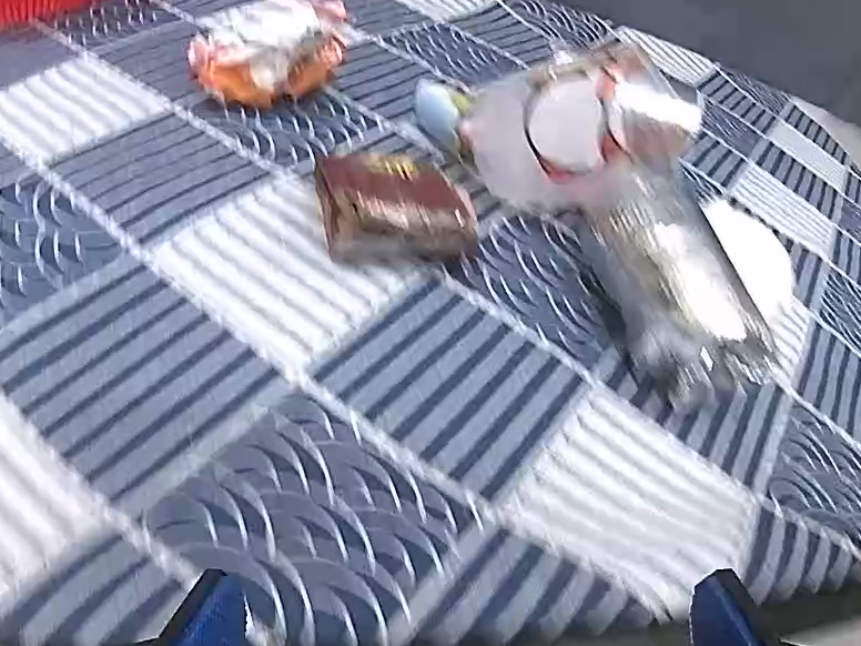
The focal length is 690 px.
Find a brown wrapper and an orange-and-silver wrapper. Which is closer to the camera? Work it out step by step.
Brown wrapper: at (394, 207), depth ≈ 22.9 cm
Orange-and-silver wrapper: at (266, 51), depth ≈ 26.2 cm
Compare the depths: 22.9 < 26.2
Closer to the camera: brown wrapper
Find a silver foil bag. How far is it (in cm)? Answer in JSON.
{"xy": [677, 290], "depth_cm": 23.0}
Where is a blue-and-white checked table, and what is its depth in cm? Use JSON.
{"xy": [50, 373], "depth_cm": 17.8}
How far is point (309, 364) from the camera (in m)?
0.214
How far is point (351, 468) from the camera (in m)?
0.196
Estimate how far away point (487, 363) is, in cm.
23.9
